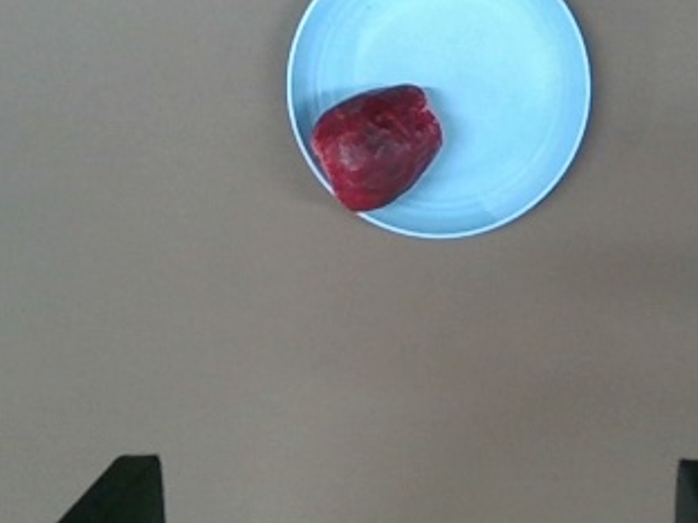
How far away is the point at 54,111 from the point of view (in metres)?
0.631

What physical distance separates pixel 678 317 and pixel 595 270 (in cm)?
7.1

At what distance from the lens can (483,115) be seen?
58.1 centimetres

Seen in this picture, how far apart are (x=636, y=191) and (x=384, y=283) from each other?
0.625ft

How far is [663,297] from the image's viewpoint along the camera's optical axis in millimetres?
607

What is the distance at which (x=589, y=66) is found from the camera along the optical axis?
0.567 metres

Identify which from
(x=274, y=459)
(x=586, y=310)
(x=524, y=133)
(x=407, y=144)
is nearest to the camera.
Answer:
(x=407, y=144)

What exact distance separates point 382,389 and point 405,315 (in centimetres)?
6.1

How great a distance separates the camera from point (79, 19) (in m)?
0.609

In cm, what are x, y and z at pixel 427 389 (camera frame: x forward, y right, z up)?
(65.3, 6.0, -9.4)

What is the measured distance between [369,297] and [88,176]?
21.5 centimetres

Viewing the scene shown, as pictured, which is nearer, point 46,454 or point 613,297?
point 613,297

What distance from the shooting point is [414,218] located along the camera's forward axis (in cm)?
60.0

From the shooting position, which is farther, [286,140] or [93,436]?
[93,436]

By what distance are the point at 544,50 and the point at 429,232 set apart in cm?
14.6

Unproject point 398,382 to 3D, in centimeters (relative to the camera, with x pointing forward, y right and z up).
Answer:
(65.5, 3.8, -8.9)

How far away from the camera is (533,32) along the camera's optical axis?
557 mm

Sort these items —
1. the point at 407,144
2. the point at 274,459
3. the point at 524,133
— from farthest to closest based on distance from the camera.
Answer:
1. the point at 274,459
2. the point at 524,133
3. the point at 407,144

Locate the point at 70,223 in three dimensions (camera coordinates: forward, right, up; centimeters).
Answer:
(65.4, -19.6, 2.9)

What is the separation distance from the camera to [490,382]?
2.116ft

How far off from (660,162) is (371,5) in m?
0.226

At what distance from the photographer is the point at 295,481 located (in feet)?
2.265

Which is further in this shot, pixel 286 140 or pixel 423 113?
pixel 286 140
